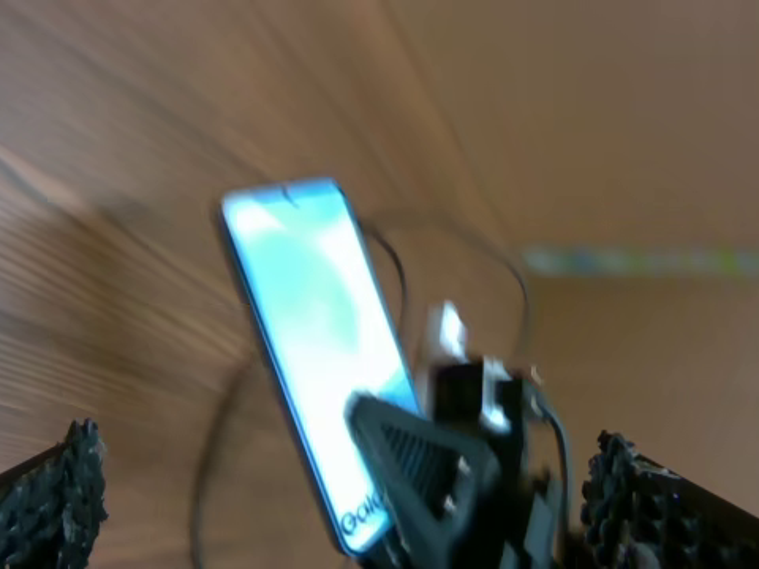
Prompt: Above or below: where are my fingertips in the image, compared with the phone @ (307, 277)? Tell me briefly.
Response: The fingertips appear below the phone @ (307, 277) in the image.

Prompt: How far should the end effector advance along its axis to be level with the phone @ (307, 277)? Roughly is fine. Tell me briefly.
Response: Roughly 14 centimeters ahead of the tips.

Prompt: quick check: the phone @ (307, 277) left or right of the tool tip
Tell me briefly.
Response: Left for the phone @ (307, 277).

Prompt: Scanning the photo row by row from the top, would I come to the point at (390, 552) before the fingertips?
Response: No.

